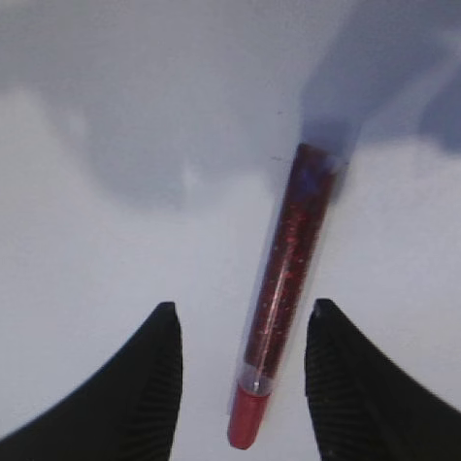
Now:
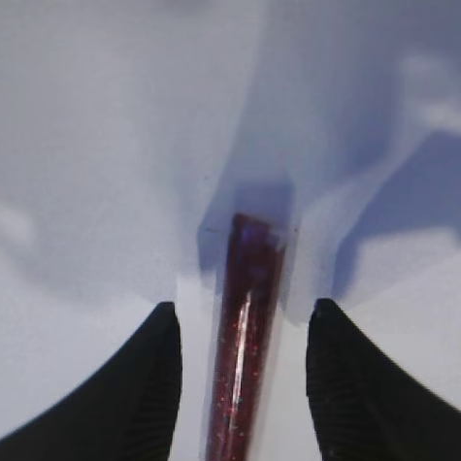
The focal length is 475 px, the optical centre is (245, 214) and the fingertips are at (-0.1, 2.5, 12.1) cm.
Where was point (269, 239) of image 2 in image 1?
[326, 163]
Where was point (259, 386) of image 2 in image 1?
[293, 313]
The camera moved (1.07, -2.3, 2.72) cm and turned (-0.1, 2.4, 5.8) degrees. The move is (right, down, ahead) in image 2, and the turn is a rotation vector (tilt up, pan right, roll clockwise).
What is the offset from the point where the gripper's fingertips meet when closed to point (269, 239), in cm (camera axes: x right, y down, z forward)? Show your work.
Same point in image 1: (326, 163)
Lens distortion: small
Without the rotation = (326, 163) rotated by (0.1, -2.4, -5.8) degrees = (300, 156)
Shift in y = 156 − 239 = -83 px
Pixels from centre = 156 − 214 = -58 px
Depth = (focal length × move down − pixels from centre × move ahead) ÷ shift = (475 × (-2.3) − (-58) × 2.72) ÷ (-83) = (-1092.5 − (-157.76)) ÷ (-83) = -934.74 ÷ (-83) = 11.3 cm
Right of the camera = (x − centre x) × depth ÷ focal length = (269 − 245) × 11.3 ÷ 475 = 0.6 cm
Down from the camera = (y − centre y) × depth ÷ focal length = (239 − 214) × 11.3 ÷ 475 = 0.6 cm
From the fingertips = (right, down, depth) − fingertips = (0.6, 0.6, 11.3) − (-0.1, 2.5, 12.1) = (0.7, -1.9, -0.8) cm
Is that point where the fingertips would close? no
